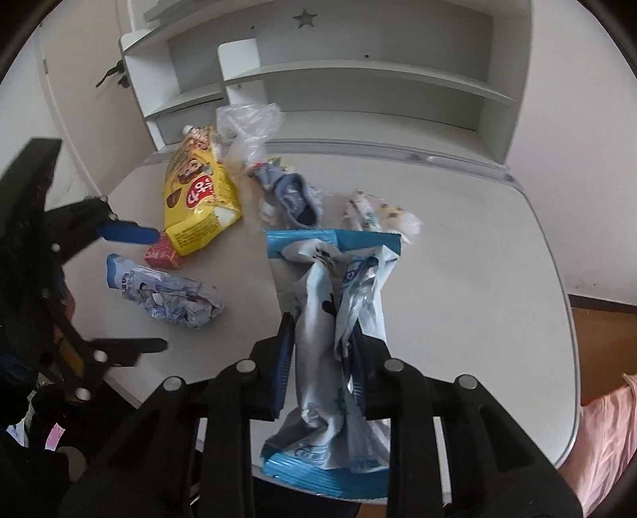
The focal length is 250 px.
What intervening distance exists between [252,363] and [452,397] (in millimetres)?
68

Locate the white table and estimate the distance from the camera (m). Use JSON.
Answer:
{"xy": [470, 279], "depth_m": 0.191}

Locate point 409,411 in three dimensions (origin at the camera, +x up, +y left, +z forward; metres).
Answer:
(-0.040, -0.024, 0.055)

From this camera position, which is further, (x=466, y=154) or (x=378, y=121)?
(x=378, y=121)

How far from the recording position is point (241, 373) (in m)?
0.071

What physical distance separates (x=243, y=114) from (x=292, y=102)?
309 millimetres

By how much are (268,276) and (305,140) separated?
262 millimetres

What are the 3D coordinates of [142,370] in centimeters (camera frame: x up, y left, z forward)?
(-9.7, 15.9, 16.0)

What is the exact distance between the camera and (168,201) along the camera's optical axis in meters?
0.215

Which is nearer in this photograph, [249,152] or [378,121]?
[249,152]

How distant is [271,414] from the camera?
0.061 meters

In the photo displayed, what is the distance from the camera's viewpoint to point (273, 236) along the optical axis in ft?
0.439

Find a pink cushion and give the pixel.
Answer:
(609, 430)

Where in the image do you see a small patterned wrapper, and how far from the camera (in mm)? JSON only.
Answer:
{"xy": [378, 213], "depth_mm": 217}

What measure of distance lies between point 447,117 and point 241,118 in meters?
0.420

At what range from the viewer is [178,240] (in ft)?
0.680

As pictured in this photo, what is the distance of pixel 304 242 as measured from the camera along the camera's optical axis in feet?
0.416

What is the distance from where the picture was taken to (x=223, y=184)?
0.240 meters

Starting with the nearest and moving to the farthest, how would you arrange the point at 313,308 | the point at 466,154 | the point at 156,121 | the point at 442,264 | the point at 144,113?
the point at 313,308
the point at 442,264
the point at 466,154
the point at 144,113
the point at 156,121

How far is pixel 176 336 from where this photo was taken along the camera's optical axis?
0.594 feet
